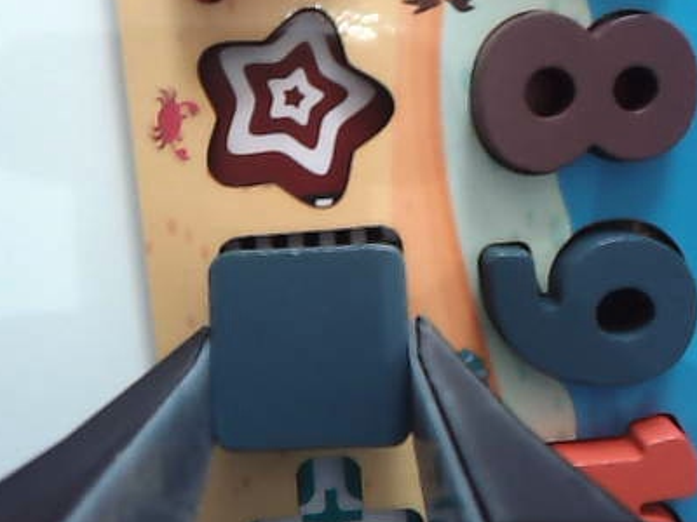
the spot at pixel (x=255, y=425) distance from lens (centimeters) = 13
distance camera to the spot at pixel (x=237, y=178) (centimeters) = 14
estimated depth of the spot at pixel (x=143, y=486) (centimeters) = 10
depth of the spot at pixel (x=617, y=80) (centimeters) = 14
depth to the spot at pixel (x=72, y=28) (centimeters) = 13
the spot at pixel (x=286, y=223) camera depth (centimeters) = 14
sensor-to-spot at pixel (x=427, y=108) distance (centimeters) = 14
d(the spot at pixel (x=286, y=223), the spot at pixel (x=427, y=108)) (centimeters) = 3
